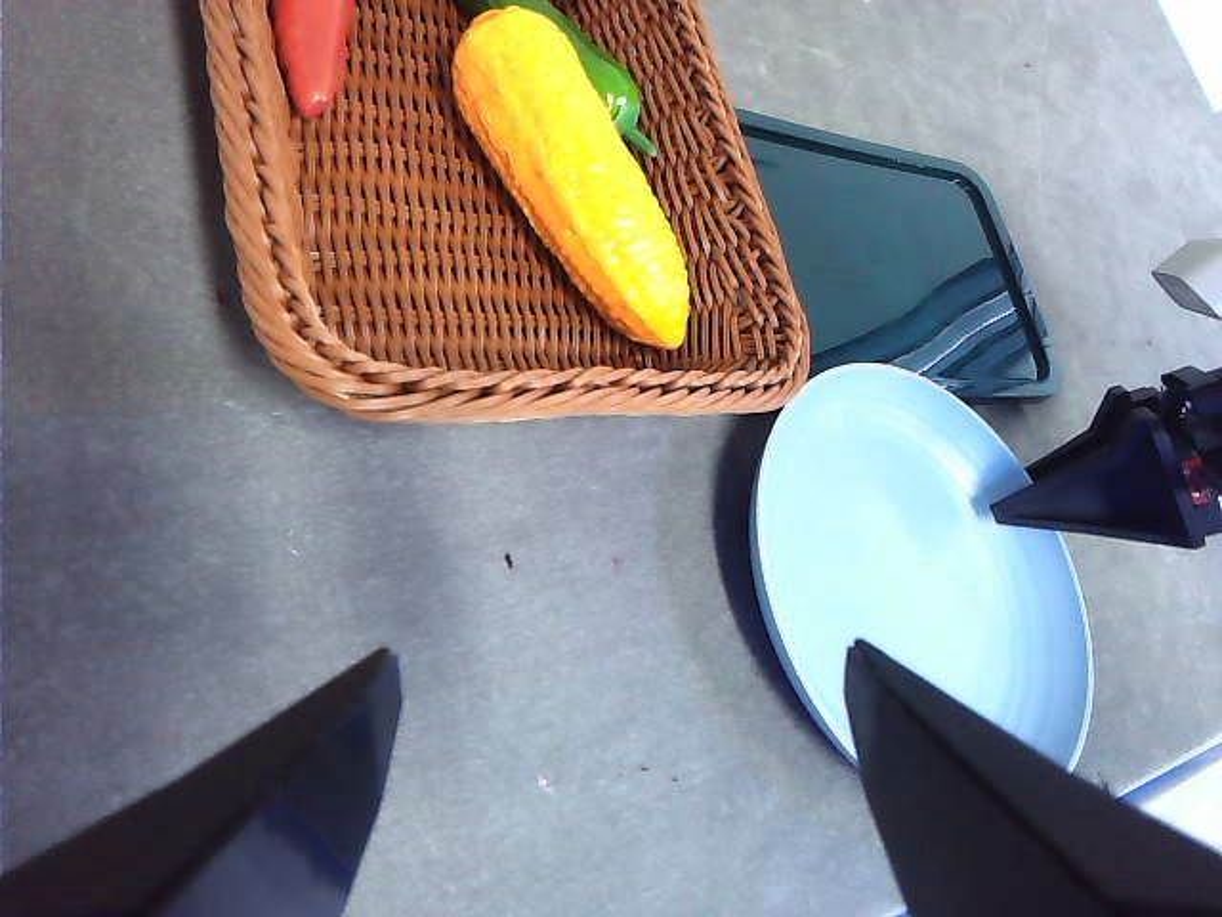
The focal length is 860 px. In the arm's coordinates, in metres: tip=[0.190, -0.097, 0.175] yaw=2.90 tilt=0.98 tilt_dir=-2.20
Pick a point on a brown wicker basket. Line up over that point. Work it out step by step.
Brown wicker basket: at (552, 390)
Where the gripper would land: (350, 816)
Error right in the picture ≈ 0.025 m
Error up in the picture ≈ 0.112 m
Picture right, in the arm's axes = (cos(yaw), sin(yaw)) = (cos(2.90), sin(2.90)) = (-0.971, 0.239)
Picture up, in the arm's axes = (-sin(yaw), cos(yaw)) = (-0.239, -0.971)
Move = error right · picture right + error up · picture up = 0.025 · (-0.971, 0.239) + 0.112 · (-0.239, -0.971) = (-0.051, -0.103) m
Goal = tip + move = (0.190, -0.097) + (-0.051, -0.103) = (0.139, -0.200) m
Distance to move = √((-0.051)² + (-0.103)²) = 0.115 m
Lined up before moving (within 0.02 m)? 0.115 ≥ 0.02, so no
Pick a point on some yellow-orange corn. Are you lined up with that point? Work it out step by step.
Yellow-orange corn: at (571, 163)
Where the gripper would land: (350, 816)
Error right in the picture ≈ 0.028 m
Error up in the picture ≈ 0.211 m
Picture right, in the arm's axes = (cos(yaw), sin(yaw)) = (cos(2.90), sin(2.90)) = (-0.971, 0.239)
Picture up, in the arm's axes = (-sin(yaw), cos(yaw)) = (-0.239, -0.971)
Move = error right · picture right + error up · picture up = 0.028 · (-0.971, 0.239) + 0.211 · (-0.239, -0.971) = (-0.078, -0.198) m
Goal = tip + move = (0.190, -0.097) + (-0.078, -0.198) = (0.112, -0.295) m
Distance to move = √((-0.078)² + (-0.198)²) = 0.213 m
Lined up (within 0.02 m)? 0.213 ≥ 0.02, so no
